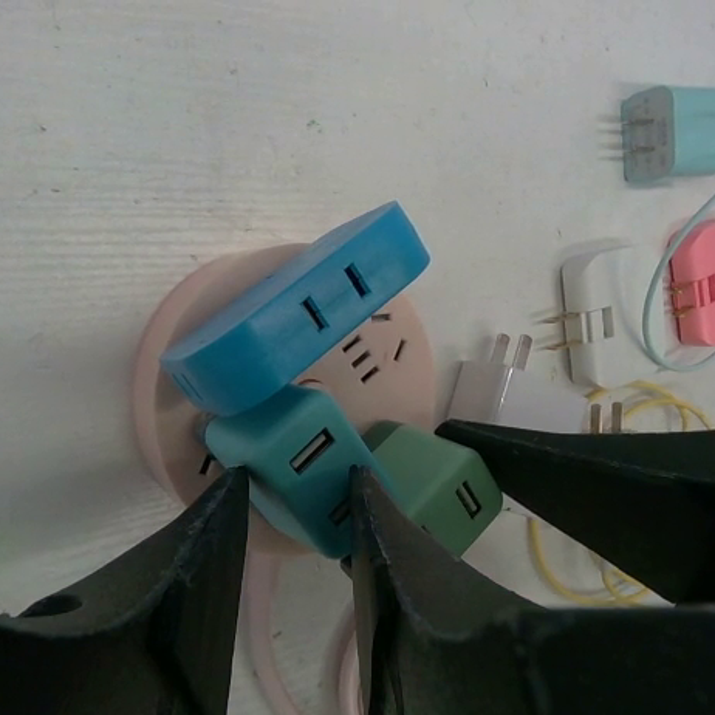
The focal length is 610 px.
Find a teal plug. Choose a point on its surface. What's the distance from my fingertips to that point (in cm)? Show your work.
Where the fingertips would meet: at (298, 476), depth ≈ 14.8 cm
Teal plug: at (673, 127), depth ≈ 27.2 cm
Ahead = object depth - fingertip depth = 27.2 - 14.8 = 12.4 cm
Right of the fingertips ≈ 16.4 cm
Down from the fingertips ≈ -13.8 cm
Total distance = √(ahead² + right² + down²) = √(12.4² + 16.4² + (-13.8)²) = 24.8 cm
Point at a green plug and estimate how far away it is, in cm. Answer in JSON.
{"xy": [448, 491], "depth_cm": 16.3}
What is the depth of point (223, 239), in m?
0.200
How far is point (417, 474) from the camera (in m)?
0.169
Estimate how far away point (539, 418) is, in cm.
24.2
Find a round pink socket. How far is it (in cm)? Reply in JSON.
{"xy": [400, 390], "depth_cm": 20.9}
